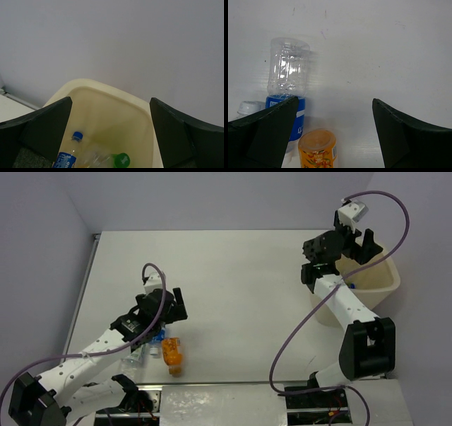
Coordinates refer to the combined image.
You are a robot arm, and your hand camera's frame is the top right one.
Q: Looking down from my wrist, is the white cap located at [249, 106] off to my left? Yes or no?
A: Yes
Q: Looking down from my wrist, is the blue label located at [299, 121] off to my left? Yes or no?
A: Yes
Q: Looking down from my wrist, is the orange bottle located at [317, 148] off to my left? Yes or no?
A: Yes
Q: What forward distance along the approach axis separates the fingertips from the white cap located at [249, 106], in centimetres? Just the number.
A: 2.6
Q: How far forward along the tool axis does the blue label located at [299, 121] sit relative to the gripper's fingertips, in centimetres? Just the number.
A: 1.4
